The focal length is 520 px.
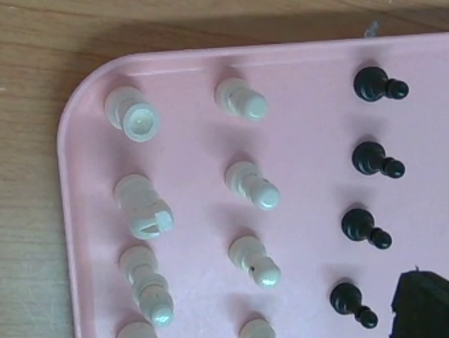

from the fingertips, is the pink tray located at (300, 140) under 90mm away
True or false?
false
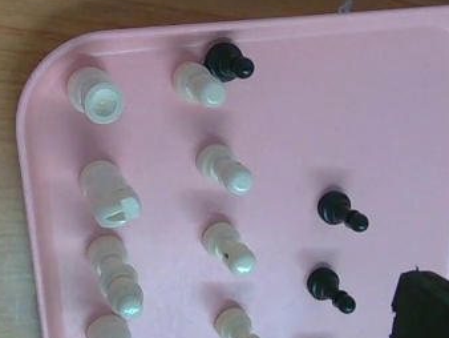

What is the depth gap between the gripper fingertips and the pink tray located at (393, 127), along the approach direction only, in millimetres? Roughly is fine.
Looks like 147mm.
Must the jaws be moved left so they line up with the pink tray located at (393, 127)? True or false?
false
